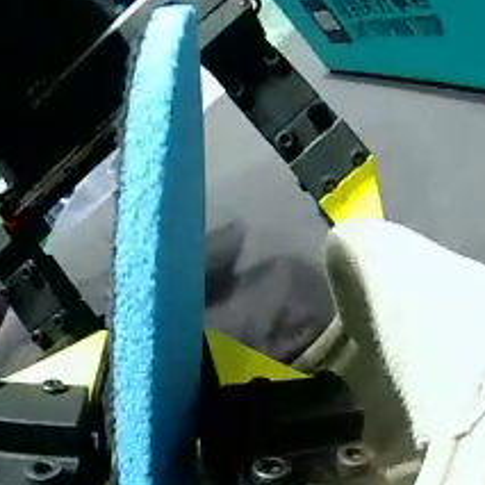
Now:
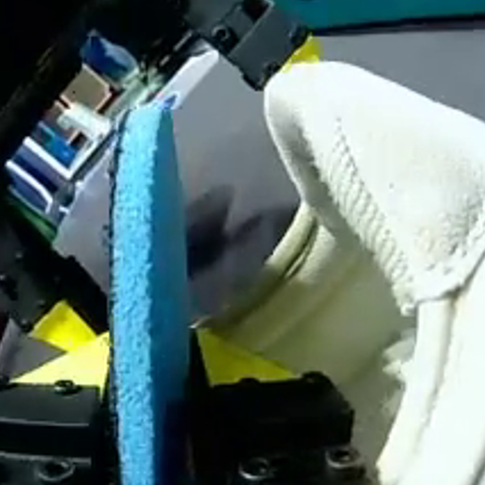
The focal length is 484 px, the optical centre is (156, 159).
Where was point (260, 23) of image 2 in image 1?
[325, 137]
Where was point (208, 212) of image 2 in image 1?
[221, 249]
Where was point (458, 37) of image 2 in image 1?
out of view
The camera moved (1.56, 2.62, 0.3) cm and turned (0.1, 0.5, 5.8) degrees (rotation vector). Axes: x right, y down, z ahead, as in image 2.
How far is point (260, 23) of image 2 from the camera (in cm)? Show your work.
Match in image 1: (325, 137)
Lens distortion: too large to triangulate
Depth by eye: about 12.3 cm
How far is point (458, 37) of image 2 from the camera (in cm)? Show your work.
Match in image 1: out of view, so can't triangulate
Depth by eye: about 25.6 cm
